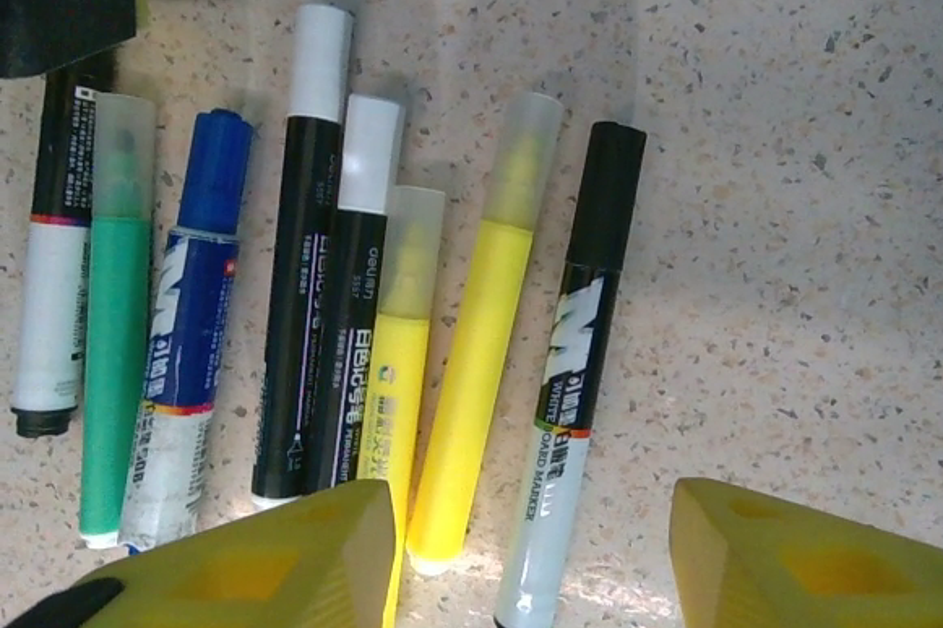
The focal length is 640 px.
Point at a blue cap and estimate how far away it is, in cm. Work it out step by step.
Pixel: (211, 203)
Edge pixels: (206, 231), (226, 111)
Apparent size = √((226 - 206)² + (231 - 111)²) = 122 px
Actual size ≈ 3.4 cm
Distance = focal length · actual size / apparent size = 640 · 3.4 / 122 = 17.8 cm
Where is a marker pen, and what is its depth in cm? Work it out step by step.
Pixel: (546, 508)
Edge pixels: (543, 386), (595, 397)
Apparent size = √((595 - 543)² + (397 - 386)²) = 53 px
Actual size ≈ 1.4 cm
Distance = focal length · actual size / apparent size = 640 · 1.4 / 53 = 16.9 cm
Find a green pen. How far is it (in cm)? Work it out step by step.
Pixel: (124, 135)
Edge pixels: (109, 546), (126, 95)
Apparent size = √((126 - 109)² + (546 - 95)²) = 451 px
Actual size ≈ 13.2 cm
Distance = focal length · actual size / apparent size = 640 · 13.2 / 451 = 18.7 cm
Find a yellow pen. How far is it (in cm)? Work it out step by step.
Pixel: (416, 208)
Edge pixels: (363, 415), (418, 421)
Apparent size = √((418 - 363)² + (421 - 415)²) = 55 px
Actual size ≈ 1.5 cm
Distance = focal length · actual size / apparent size = 640 · 1.5 / 55 = 17.5 cm
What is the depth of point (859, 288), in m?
0.17
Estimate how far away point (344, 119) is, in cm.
18.2
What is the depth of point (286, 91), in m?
0.19
